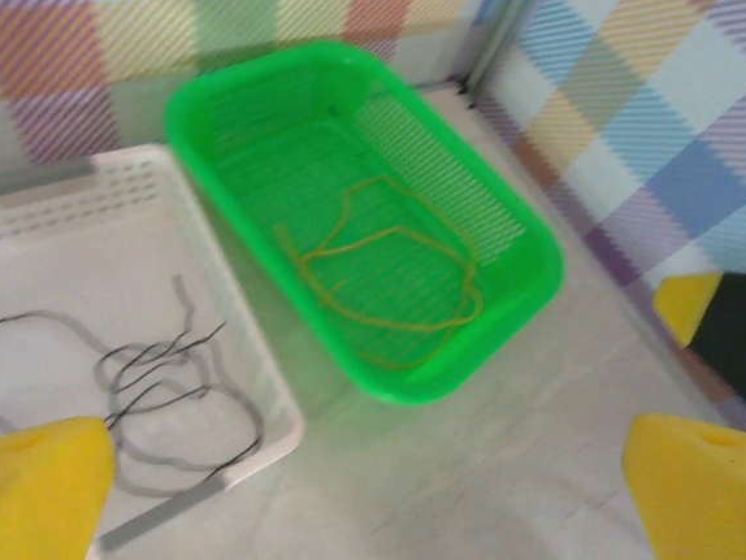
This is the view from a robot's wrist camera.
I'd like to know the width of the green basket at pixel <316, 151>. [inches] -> roughly 14.7 inches
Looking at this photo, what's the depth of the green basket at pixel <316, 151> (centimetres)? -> 61.0 centimetres from the camera.
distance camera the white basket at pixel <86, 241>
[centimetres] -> 48.0 centimetres from the camera.
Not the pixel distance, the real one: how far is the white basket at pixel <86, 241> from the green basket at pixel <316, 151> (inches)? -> Straight line: 10.5 inches.
